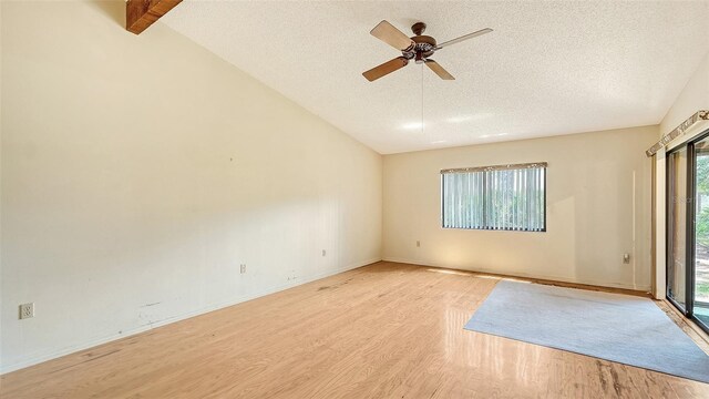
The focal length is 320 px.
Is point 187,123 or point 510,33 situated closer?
point 510,33

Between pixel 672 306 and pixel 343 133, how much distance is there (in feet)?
17.1

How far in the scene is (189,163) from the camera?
11.7 feet

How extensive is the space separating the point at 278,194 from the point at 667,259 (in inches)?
203

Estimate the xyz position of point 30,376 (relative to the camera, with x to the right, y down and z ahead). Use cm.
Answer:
(-237, 129, 232)

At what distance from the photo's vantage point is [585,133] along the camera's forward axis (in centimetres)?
495

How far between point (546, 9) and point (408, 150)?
4122 mm

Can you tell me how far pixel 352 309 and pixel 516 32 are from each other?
3305mm

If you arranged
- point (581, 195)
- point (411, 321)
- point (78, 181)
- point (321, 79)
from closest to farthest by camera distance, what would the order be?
point (78, 181) < point (411, 321) < point (321, 79) < point (581, 195)

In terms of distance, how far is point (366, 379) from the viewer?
7.37 ft

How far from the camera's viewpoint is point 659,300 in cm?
403

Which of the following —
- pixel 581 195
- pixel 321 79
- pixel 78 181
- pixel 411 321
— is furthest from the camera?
pixel 581 195

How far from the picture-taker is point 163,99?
3.34 m

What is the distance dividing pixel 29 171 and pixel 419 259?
5.85 metres

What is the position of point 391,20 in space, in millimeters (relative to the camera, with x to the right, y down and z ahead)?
(339, -1635, 2889)

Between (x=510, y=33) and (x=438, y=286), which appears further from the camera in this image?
(x=438, y=286)

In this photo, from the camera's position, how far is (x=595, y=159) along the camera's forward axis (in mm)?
4883

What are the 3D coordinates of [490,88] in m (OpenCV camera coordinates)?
(1.64, -1.35, 3.82)

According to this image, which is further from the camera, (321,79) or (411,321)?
(321,79)

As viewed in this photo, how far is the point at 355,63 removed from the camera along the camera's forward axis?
3.71 meters

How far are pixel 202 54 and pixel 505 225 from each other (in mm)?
5327

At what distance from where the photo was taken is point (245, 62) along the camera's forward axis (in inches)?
156

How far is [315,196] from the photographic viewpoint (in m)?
5.28
